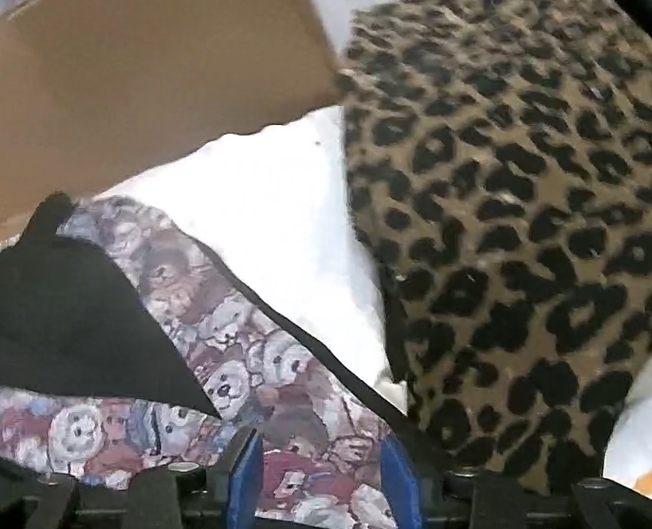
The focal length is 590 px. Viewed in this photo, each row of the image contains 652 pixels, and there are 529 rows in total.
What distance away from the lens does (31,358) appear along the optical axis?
0.360m

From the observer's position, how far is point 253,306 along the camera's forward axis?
0.335 metres

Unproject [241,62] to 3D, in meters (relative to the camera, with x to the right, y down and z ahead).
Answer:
(-0.068, -0.163, 0.452)

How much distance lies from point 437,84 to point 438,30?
0.283 ft

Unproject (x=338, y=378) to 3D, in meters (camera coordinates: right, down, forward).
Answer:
(0.006, 0.053, 0.272)

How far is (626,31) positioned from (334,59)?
0.236 meters

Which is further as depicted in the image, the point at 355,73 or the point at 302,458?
the point at 355,73

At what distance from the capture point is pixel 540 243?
8.92 inches

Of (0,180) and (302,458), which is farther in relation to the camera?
(0,180)

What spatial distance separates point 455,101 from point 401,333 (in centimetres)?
11.7

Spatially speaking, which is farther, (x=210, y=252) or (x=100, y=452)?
(x=210, y=252)

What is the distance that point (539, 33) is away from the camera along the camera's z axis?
0.312m

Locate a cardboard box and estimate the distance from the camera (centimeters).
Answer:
(84, 81), 47.1 centimeters

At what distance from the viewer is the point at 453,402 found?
0.811 ft

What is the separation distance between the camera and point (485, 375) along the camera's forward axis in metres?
0.237

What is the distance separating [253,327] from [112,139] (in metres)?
0.301

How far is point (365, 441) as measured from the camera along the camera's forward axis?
0.814 feet

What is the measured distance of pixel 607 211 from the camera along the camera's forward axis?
225mm
